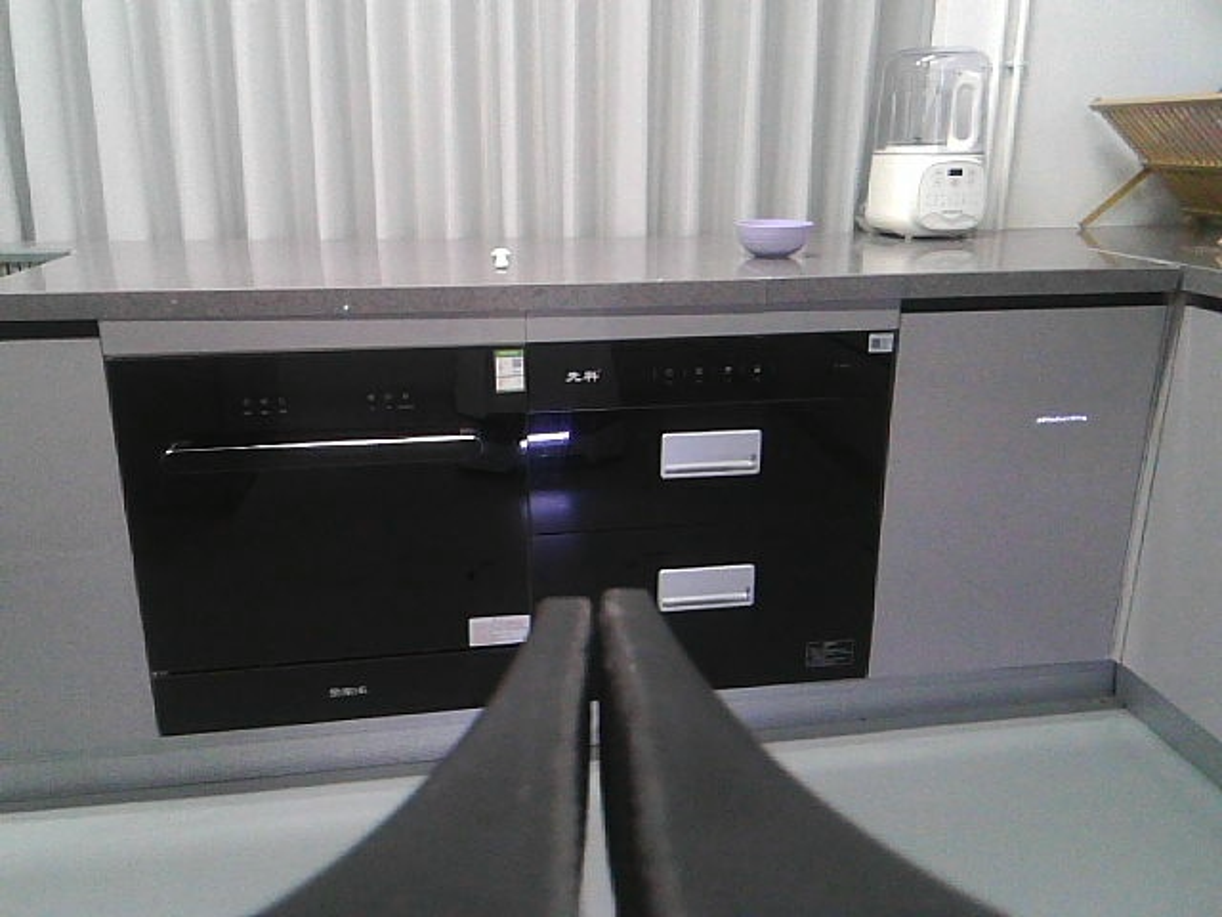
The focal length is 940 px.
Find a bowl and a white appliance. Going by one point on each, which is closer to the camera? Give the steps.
Bowl: pixel (766, 237), depth: about 158.6 cm
White appliance: pixel (927, 167), depth: about 182.1 cm
Comparison: 158.6 < 182.1
Closer to the camera: bowl
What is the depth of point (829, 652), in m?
1.64
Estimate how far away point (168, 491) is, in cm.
136.5
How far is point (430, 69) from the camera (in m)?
1.88
